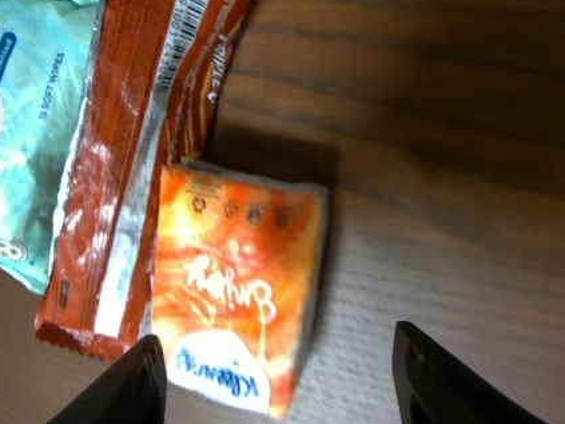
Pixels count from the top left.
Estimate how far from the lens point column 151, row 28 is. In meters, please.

I'd say 0.121 meters.

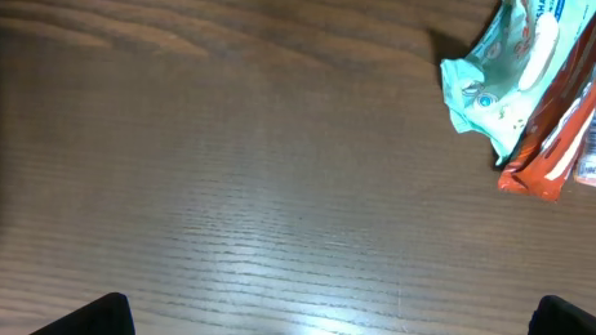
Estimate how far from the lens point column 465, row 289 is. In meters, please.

I'd say 0.283 meters.

